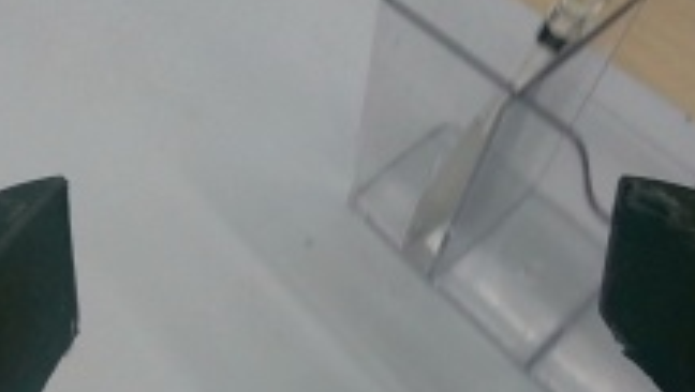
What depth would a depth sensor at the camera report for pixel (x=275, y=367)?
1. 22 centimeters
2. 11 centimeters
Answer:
1. 22 centimeters
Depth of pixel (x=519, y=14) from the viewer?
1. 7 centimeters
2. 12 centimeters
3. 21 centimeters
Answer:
3. 21 centimeters
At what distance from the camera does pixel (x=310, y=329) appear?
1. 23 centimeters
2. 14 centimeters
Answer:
1. 23 centimeters
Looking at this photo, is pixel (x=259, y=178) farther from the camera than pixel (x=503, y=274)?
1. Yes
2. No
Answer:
1. Yes
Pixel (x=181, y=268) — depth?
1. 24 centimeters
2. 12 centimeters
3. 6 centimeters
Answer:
1. 24 centimeters
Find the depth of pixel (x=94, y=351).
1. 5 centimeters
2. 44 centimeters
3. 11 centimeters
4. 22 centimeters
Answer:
4. 22 centimeters
